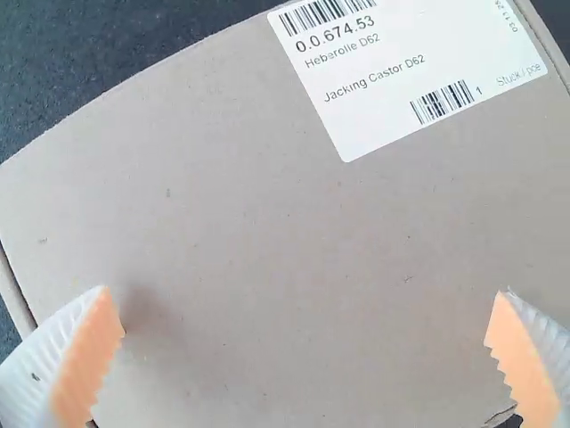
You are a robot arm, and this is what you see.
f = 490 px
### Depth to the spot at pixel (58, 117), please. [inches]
approximately 7.7 in

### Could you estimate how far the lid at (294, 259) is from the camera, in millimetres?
approximately 121 mm

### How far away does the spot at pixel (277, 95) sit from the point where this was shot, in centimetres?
approximately 12.2 cm

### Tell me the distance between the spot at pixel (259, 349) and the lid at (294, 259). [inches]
approximately 1.0 in

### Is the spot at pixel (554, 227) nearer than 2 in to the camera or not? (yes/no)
no

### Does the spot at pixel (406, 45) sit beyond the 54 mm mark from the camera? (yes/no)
yes

